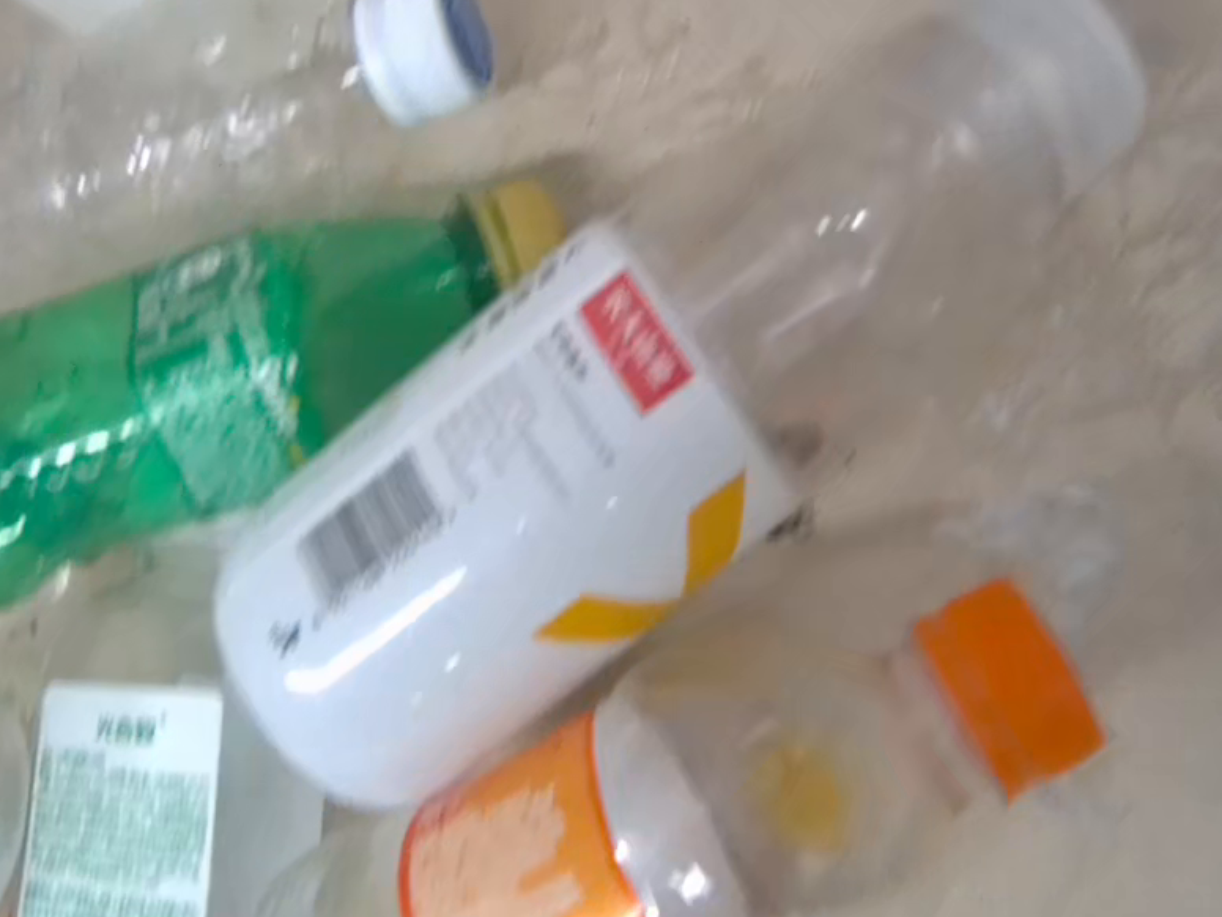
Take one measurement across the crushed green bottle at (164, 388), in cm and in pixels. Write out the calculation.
Actual size ≈ 5.5 cm
Edge pixels: (131, 273), (204, 522)
Size in pixels = √((204 - 131)² + (522 - 273)²) = 259 px
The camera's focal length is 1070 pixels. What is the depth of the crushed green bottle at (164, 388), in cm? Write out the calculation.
Depth = focal length · actual size / size in pixels = 1070 · 5.5 / 259 = 22.7 cm
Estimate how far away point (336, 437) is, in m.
0.214
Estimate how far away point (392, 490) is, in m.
0.185
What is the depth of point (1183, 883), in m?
0.186
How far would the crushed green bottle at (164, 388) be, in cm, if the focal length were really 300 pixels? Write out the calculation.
Depth = focal length · actual size / size in pixels = 300 · 5.5 / 259 = 6.4 cm
